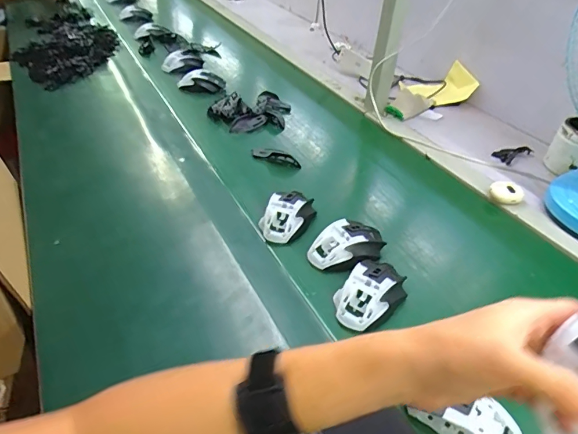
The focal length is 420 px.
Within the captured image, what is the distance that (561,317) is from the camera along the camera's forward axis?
0.873ft

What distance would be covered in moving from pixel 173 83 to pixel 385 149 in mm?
561

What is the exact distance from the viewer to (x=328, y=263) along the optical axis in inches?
22.49

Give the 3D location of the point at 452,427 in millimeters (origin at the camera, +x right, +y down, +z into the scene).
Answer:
(155, 199, 399)

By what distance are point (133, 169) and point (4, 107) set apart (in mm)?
592

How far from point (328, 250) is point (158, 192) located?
0.307 metres

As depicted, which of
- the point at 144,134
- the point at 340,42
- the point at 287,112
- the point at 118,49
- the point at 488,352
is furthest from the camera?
the point at 340,42

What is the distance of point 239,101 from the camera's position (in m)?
0.929

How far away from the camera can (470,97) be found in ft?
3.418

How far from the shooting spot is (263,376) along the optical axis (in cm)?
27.7

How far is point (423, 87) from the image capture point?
1.101 metres

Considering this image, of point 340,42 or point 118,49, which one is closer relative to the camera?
point 118,49

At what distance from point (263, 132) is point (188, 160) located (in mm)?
179

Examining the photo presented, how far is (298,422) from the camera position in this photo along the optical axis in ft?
0.889

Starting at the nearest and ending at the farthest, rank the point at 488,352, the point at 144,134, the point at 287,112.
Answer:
the point at 488,352 → the point at 144,134 → the point at 287,112

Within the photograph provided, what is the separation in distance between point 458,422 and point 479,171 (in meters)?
0.520

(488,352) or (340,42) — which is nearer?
(488,352)

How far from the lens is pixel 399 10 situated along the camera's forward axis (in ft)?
2.828

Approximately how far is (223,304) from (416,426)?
250mm

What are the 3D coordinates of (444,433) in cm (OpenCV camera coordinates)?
(14.8, 20.6, 40.3)

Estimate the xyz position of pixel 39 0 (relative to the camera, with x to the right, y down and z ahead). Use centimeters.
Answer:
(-81.7, -70.9, 137.9)

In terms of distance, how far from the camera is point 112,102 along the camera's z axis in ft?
3.081

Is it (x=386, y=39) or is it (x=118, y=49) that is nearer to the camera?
(x=386, y=39)
